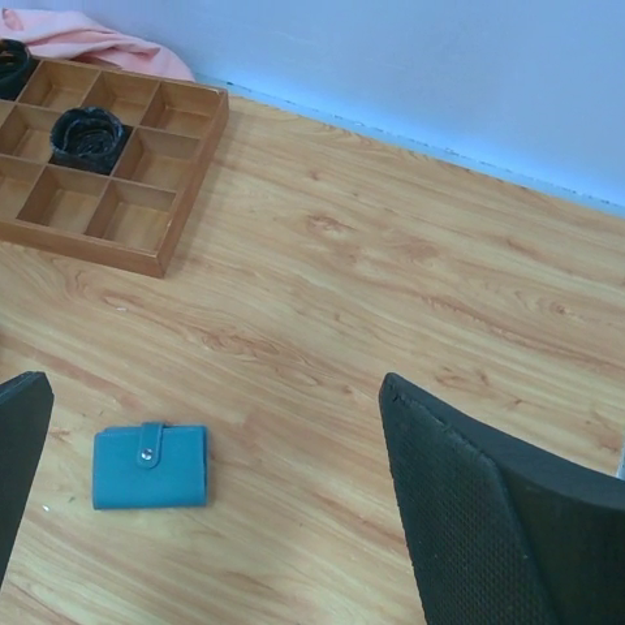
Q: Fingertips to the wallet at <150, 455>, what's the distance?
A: 400 millimeters in a straight line.
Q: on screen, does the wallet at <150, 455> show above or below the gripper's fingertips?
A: The wallet at <150, 455> appears below the gripper's fingertips in the picture.
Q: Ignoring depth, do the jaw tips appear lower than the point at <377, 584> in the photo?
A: No.
